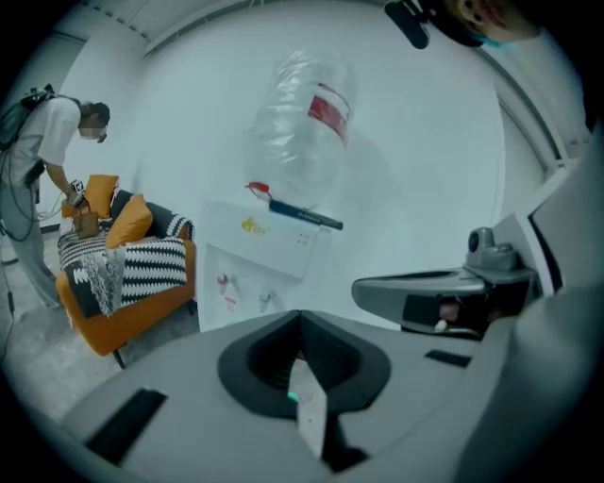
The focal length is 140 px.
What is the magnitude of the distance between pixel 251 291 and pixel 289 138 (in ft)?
1.214

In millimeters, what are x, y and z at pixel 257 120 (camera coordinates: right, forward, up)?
(-109, 277, 297)

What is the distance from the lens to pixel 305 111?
0.241m

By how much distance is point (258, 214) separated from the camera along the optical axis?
0.867 feet

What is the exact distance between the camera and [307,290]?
0.946ft

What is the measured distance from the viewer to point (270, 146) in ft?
0.894

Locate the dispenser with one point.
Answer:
(260, 264)

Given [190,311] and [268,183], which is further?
[190,311]

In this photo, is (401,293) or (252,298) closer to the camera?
(401,293)

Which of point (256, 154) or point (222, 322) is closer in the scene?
point (256, 154)

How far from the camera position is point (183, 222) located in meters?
0.641

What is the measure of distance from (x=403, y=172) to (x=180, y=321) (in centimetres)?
145.6

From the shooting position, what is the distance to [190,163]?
62.1 centimetres

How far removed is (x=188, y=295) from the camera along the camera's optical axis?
71.4cm

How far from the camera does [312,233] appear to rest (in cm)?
26.0

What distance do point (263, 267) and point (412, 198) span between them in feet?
2.012

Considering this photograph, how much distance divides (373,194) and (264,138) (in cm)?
43.7

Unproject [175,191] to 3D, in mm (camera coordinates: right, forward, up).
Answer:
(-769, 670, 302)
